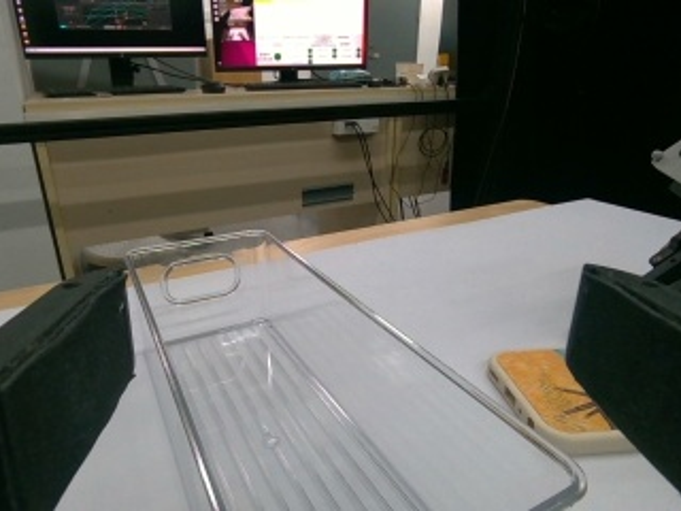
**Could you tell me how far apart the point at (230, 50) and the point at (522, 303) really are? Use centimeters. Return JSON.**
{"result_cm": 164.4}

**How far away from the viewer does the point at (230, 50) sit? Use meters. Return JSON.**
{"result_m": 1.706}

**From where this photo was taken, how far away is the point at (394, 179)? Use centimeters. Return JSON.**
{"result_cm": 181.4}

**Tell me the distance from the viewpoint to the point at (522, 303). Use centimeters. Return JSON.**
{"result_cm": 39.7}

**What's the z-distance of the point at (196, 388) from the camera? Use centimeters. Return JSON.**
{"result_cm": 27.5}

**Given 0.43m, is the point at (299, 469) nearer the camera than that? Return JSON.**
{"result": true}

